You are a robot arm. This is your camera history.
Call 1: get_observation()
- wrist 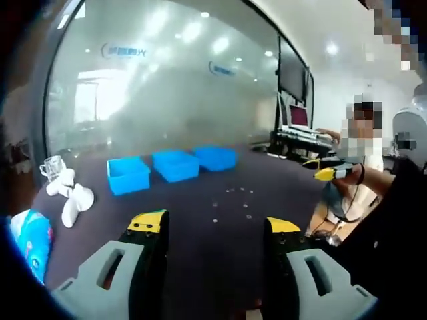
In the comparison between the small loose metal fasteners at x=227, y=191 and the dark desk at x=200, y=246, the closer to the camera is the dark desk.
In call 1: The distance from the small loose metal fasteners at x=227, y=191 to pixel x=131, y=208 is 25.2 cm.
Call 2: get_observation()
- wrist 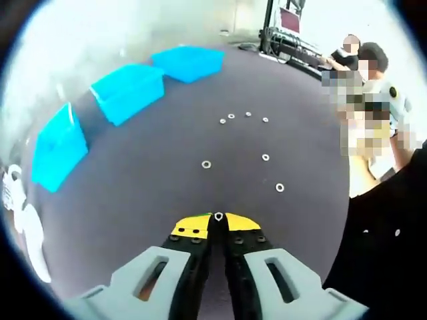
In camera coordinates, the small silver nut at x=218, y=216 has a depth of 12.5 cm.
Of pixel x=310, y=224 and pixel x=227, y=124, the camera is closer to pixel x=310, y=224.
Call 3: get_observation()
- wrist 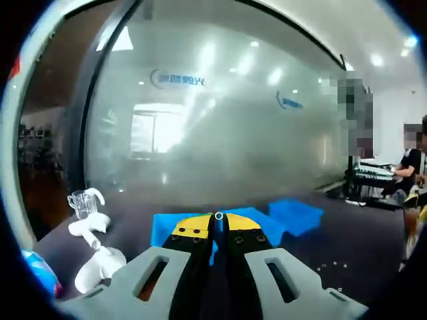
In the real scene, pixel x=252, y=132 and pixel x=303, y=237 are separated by 49.2 cm, point to point.
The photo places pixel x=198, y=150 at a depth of 57.1 cm.
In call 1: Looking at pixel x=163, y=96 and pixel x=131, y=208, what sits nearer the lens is pixel x=131, y=208.
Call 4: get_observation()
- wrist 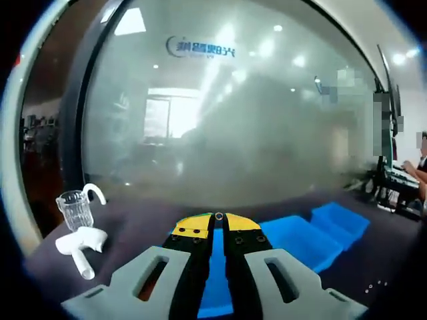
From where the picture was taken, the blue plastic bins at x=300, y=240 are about 21.5 cm away.
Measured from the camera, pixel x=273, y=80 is 44.8 cm away.
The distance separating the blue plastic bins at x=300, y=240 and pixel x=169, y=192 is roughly 39.5 cm.
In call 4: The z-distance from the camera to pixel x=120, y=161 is 38.1 cm.
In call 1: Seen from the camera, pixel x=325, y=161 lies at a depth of 32.9 cm.
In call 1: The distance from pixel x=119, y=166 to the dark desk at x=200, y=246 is 38.1 cm.
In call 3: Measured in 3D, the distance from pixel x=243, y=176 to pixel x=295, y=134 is 41.3 cm.
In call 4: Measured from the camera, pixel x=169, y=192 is 43.1 cm away.
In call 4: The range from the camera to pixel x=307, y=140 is 51.6 cm.
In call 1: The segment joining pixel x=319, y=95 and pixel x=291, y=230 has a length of 405.6 cm.
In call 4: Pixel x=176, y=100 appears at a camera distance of 39.6 cm.
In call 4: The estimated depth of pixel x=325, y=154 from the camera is 55.6 cm.
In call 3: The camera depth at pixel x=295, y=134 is 74.0 cm.
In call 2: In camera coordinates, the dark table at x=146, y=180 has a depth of 14.0 cm.
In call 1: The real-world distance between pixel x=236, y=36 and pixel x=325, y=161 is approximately 109.3 cm.
